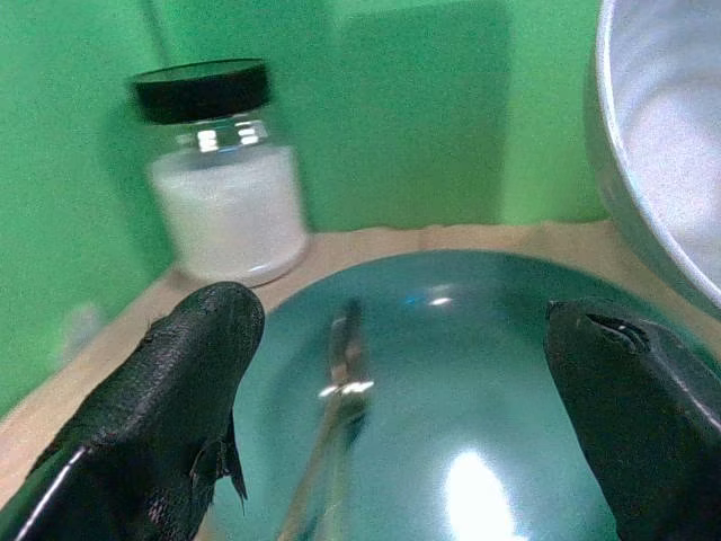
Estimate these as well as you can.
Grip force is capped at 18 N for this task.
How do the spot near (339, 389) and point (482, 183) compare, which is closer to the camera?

Looking at the spot near (339, 389) and point (482, 183), the camera sits closer to the spot near (339, 389).

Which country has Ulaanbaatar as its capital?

Mongolia

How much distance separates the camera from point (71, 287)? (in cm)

The distance from the camera to point (71, 287) is 27.8 cm.

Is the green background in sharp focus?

No, it's blurry

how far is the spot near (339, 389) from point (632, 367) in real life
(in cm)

Point (632, 367) and the spot near (339, 389) sit about 15.2 cm from each other.

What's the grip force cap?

18 N

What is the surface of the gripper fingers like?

Wrinkled, shiny and frayed

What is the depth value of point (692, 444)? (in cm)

The camera depth at point (692, 444) is 6.0 cm.

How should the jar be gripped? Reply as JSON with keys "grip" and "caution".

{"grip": "around the sides of the body, kept upright", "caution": "squeeze gently and avoid twisting the lid"}

